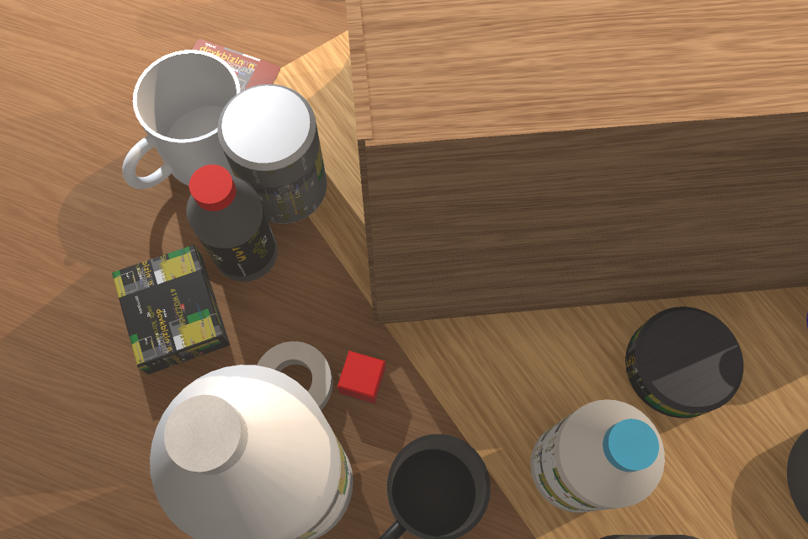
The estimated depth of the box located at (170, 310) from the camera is 60.8 centimeters.
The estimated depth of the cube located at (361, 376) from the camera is 59.1 centimeters.
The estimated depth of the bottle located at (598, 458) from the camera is 47.0 centimeters.
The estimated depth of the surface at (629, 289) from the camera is 60.7 centimeters.
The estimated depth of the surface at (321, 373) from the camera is 60.3 centimeters.
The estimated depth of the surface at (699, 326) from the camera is 60.2 centimeters.
